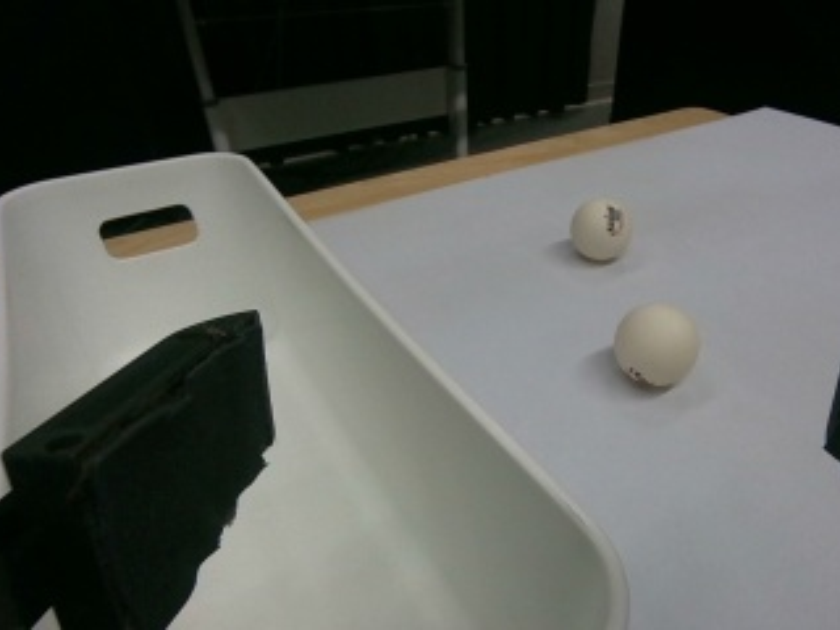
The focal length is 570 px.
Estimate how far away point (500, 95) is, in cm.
249.2
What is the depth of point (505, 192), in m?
0.473
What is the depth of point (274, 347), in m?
0.299
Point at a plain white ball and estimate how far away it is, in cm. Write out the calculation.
Location: (657, 347)
Opposite edges: (615, 346), (699, 346)
Size in pixels = 699 - 615 = 84 px
Real size ~ 3.9 cm
Depth = focal length * real size / size in pixels = 570 * 3.9 / 84 = 26.5 cm
